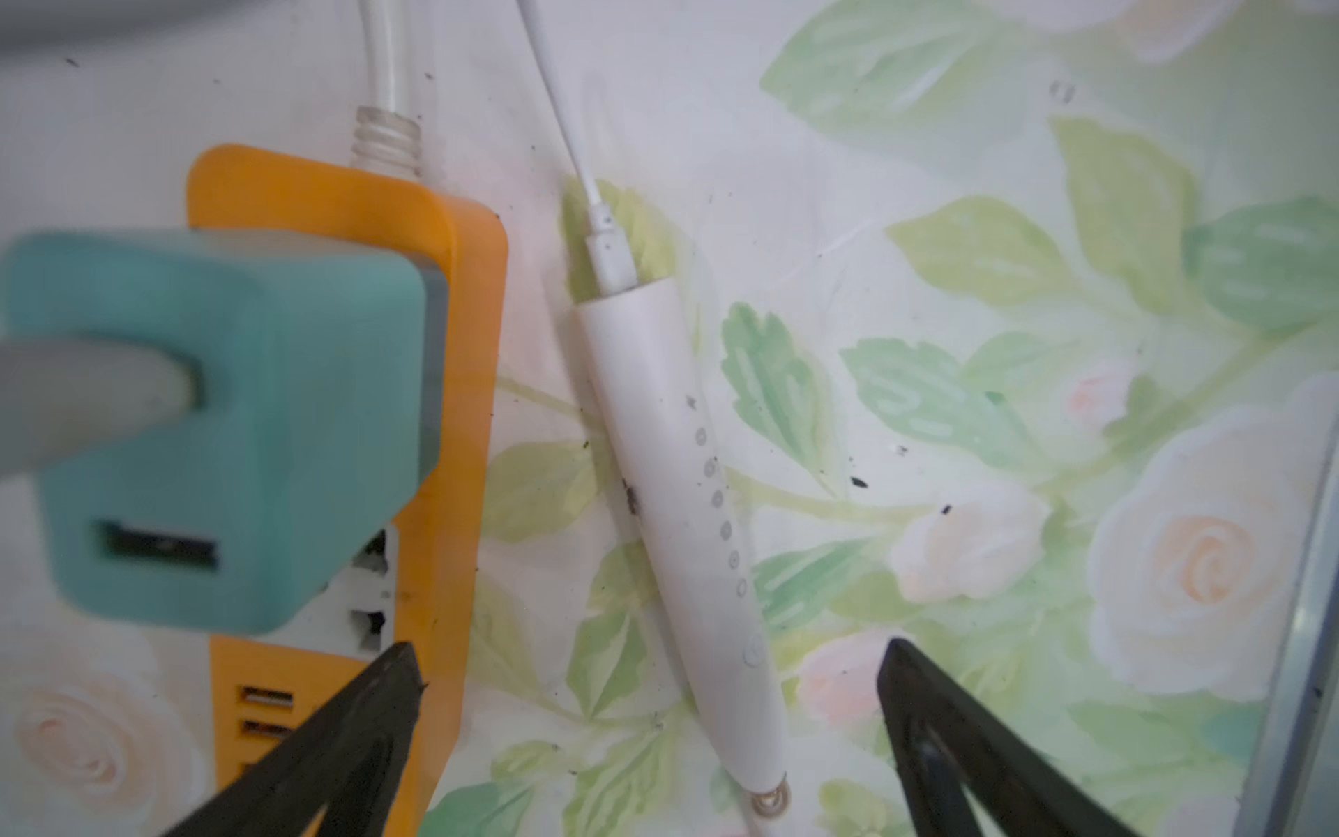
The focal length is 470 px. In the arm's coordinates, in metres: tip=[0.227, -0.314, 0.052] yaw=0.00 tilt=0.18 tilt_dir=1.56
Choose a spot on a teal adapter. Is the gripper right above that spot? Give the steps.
Teal adapter: at (206, 518)
Where the gripper would land: (655, 581)
Error right in the image ≈ -0.048 m
Error up in the image ≈ 0.050 m
Image right, in the arm's axes = (cos(yaw), sin(yaw)) = (cos(0.00), sin(0.00)) = (1.000, 0.000)
Image up, in the arm's axes = (-sin(yaw), cos(yaw)) = (0.000, 1.000)
Move = error right × image right + error up × image up = -0.048 × (1.000, 0.000) + 0.050 × (0.000, 1.000) = (-0.048, 0.050) m
Goal = tip + move = (0.227, -0.314) + (-0.048, 0.050) = (0.179, -0.264) m
Length of the move = √((-0.048)² + 0.050²) = 0.069 m
Lined up (within 0.02 m)? 0.069 ≥ 0.02, so no
